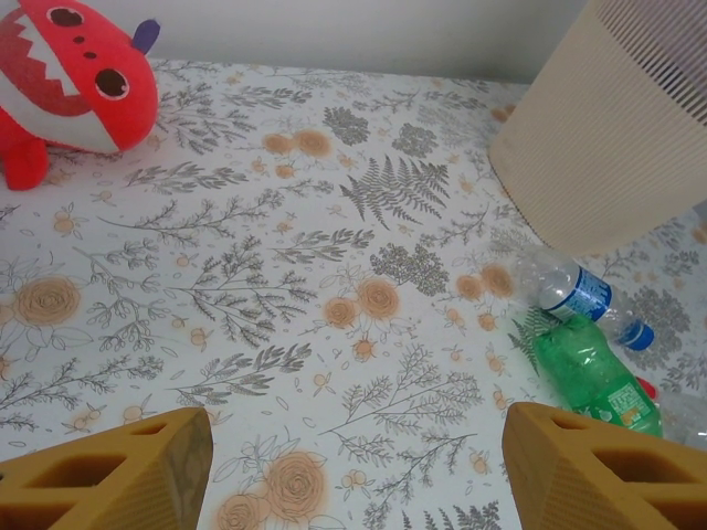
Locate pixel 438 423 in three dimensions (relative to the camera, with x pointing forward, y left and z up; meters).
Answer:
(0.362, -0.075, -0.132)

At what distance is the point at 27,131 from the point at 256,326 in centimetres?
22.7

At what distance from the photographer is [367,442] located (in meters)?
0.335

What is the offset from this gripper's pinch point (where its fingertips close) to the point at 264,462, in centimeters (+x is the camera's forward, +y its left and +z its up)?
(21.1, 6.1, -10.4)

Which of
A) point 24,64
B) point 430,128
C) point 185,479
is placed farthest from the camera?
point 430,128

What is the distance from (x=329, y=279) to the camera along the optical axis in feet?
1.307

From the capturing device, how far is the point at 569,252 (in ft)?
1.694

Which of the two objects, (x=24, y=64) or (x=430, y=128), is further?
(x=430, y=128)

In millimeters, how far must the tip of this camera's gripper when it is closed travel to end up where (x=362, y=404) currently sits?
267

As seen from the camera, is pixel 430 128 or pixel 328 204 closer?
pixel 328 204

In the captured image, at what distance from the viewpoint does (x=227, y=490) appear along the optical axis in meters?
0.288

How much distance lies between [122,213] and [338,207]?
0.653 feet

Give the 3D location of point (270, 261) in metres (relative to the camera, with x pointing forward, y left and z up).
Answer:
(0.388, 0.070, 0.004)

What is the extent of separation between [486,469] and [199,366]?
0.805 ft

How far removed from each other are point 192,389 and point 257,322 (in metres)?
0.071

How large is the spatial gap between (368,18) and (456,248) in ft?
1.084

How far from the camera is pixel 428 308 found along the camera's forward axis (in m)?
0.419

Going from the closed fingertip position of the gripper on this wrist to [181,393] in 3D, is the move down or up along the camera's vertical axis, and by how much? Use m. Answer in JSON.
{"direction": "down", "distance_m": 0.057}

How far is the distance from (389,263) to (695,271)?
0.482 m

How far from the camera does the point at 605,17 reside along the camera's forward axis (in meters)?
0.406

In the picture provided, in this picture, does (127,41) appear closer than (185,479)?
No

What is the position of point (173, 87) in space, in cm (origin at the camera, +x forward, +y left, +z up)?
(45.5, 18.4, 18.7)

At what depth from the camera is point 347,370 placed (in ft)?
1.179

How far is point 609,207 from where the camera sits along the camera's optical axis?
0.444 m

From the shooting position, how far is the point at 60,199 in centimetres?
35.1

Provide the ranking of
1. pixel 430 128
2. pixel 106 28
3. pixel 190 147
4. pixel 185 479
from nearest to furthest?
pixel 185 479, pixel 106 28, pixel 190 147, pixel 430 128

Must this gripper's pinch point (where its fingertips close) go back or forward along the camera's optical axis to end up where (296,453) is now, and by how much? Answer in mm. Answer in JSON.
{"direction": "forward", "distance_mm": 220}
